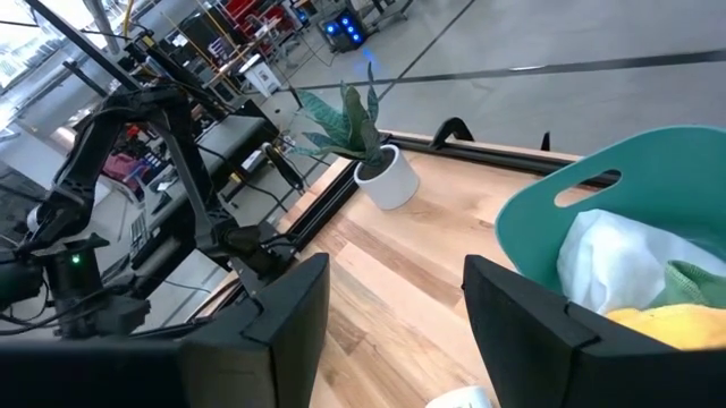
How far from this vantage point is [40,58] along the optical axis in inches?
169.36

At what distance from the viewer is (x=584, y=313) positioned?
68mm

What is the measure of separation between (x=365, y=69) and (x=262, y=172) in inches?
70.10

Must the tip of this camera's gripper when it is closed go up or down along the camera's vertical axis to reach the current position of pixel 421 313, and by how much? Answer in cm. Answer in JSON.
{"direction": "down", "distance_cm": 12.1}

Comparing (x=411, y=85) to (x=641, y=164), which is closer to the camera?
(x=641, y=164)

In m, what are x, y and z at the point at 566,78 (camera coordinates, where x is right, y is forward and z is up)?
(1.158, 2.088, 0.727)

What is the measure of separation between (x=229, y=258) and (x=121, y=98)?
400mm

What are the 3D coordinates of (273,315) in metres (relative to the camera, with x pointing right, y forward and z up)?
(-0.016, 0.068, -0.020)

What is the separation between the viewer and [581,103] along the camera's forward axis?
1880mm

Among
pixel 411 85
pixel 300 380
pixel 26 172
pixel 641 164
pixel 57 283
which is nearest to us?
pixel 300 380

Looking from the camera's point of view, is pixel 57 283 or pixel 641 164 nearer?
pixel 641 164

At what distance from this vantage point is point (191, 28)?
4.902m

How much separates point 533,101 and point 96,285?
2.228m

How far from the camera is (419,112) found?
2855 millimetres

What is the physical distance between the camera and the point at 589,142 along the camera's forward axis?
1.683 m

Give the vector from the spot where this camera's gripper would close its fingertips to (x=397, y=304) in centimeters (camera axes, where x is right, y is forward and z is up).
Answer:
(3.7, 40.6, -11.8)

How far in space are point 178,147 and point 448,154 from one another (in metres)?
0.473

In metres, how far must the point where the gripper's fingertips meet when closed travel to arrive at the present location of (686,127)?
0.322

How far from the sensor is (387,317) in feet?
1.674

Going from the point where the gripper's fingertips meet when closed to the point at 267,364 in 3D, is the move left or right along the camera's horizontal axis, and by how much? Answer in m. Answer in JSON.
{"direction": "left", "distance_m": 0.026}

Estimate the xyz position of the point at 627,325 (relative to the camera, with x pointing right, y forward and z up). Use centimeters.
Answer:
(18.5, 25.6, -8.4)

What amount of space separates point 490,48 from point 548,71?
2.562 ft

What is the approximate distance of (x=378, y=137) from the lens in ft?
2.022

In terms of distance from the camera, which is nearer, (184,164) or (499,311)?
(499,311)

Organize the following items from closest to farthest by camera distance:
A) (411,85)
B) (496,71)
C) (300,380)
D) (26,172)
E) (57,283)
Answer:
(300,380), (57,283), (496,71), (411,85), (26,172)

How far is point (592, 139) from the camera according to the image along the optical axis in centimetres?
167.9

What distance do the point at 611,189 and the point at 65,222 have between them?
2.111 feet
